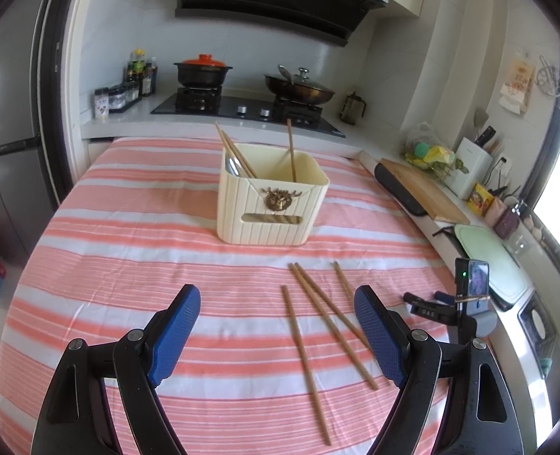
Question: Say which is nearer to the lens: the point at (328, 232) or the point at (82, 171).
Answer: The point at (328, 232)

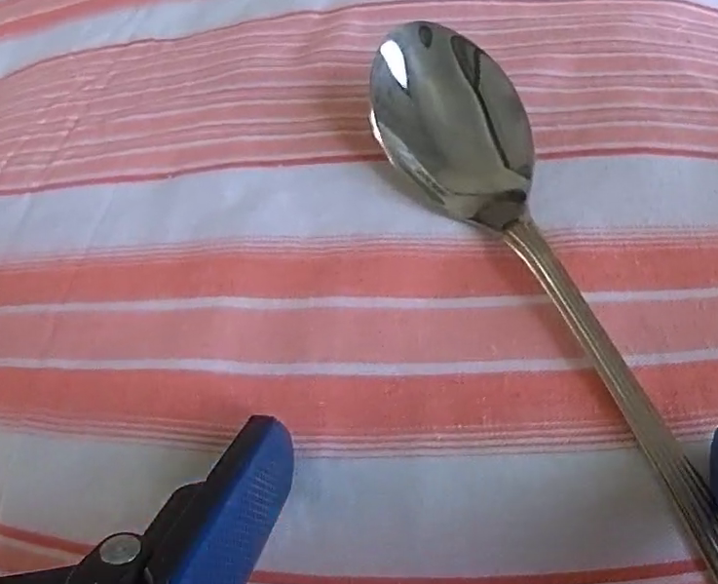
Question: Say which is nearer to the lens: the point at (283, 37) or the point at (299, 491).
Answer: The point at (299, 491)

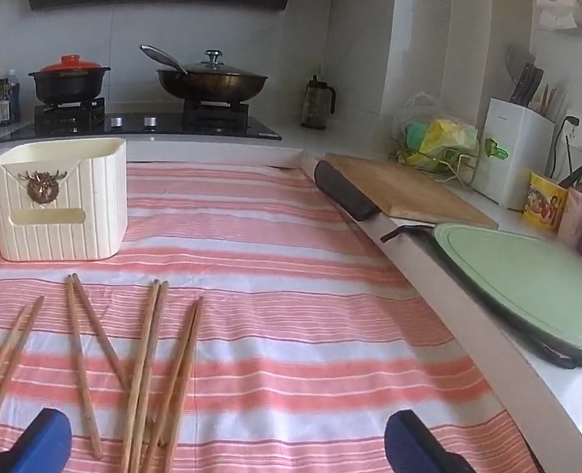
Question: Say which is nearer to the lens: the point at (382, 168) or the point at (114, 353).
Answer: The point at (114, 353)

